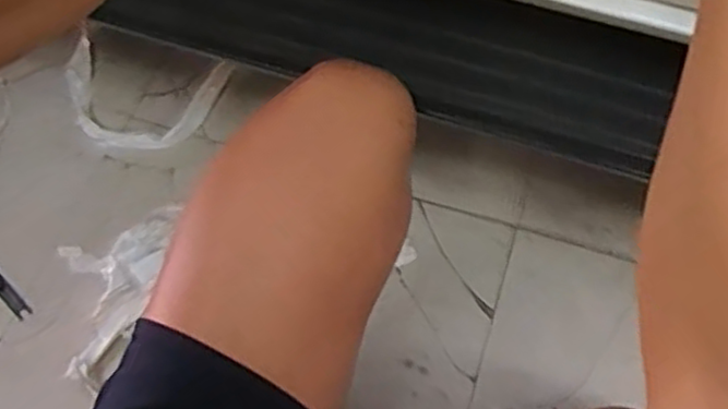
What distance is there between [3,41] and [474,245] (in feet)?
2.658

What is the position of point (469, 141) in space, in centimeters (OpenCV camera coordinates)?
(16.3, -9.7, 115.2)

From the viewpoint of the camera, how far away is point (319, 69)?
63.0 centimetres

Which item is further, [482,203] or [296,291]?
[482,203]

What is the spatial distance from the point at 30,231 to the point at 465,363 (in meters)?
0.645

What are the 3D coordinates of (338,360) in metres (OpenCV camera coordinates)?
(-0.021, 0.128, 0.625)

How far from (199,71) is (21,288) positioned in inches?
16.26

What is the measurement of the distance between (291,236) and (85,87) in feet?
2.478

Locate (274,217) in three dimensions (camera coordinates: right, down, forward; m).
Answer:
(-0.067, 0.010, 0.565)

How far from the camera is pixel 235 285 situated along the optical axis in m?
0.568

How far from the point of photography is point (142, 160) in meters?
1.135

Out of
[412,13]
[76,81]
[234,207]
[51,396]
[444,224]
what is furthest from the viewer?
[76,81]

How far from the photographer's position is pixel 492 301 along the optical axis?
1004 millimetres

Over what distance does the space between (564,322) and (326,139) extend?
0.564 meters

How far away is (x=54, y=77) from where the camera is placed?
119.0 centimetres

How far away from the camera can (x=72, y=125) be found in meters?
1.163

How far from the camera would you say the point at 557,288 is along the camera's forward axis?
3.395 ft

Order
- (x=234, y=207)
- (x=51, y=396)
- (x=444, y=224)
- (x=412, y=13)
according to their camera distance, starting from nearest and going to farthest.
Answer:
(x=234, y=207) < (x=412, y=13) < (x=51, y=396) < (x=444, y=224)

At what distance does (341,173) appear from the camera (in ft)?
1.888

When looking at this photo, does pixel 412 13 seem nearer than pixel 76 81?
Yes

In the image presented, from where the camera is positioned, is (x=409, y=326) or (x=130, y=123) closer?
(x=409, y=326)

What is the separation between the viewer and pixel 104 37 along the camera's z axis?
1203 millimetres

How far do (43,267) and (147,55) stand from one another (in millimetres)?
363
